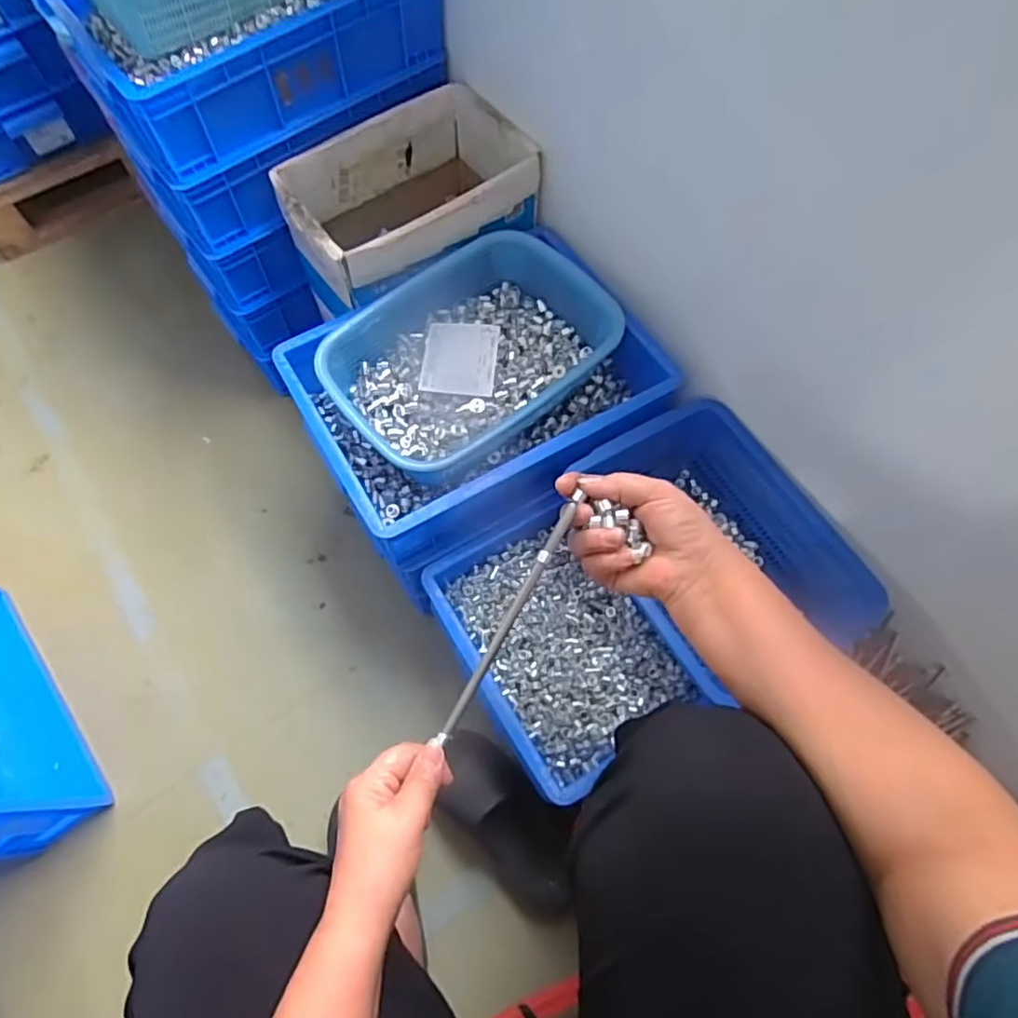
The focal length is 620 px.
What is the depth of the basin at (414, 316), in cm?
77.7
